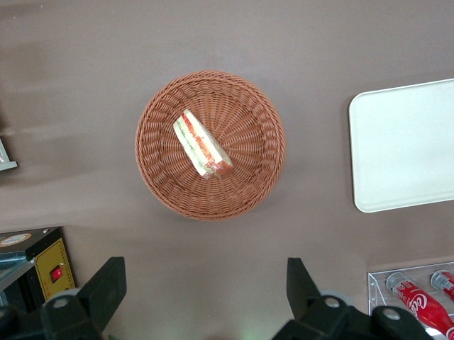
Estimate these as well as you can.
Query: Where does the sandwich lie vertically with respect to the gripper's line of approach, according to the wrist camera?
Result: 4.8 cm up
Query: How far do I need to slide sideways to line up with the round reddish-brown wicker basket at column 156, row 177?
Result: 13.4 cm to the left
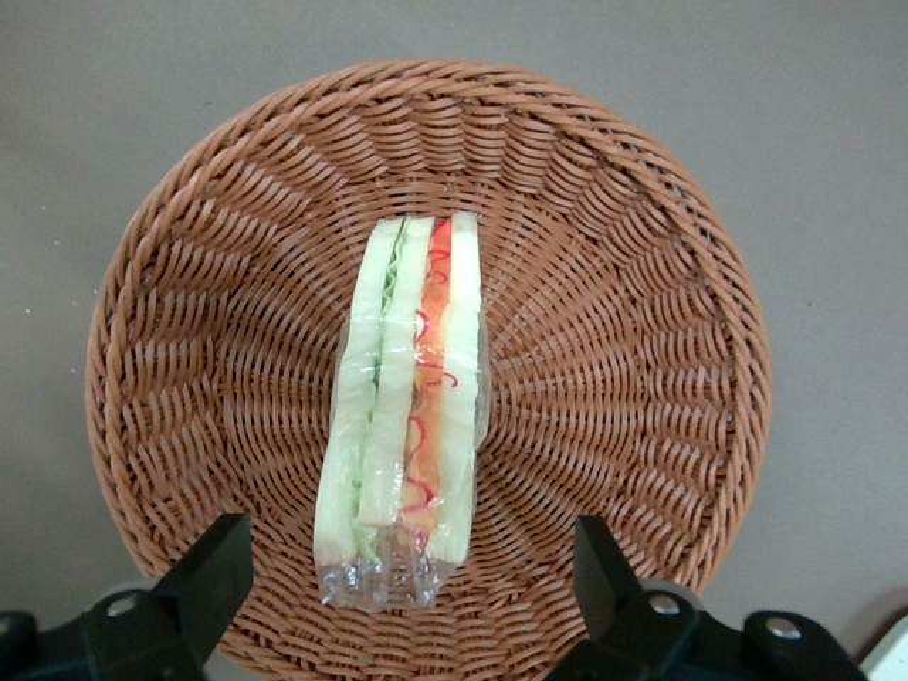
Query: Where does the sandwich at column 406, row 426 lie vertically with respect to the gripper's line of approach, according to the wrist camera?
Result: 2.3 cm up
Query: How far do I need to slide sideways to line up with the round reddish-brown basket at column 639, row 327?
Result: 10.4 cm to the right
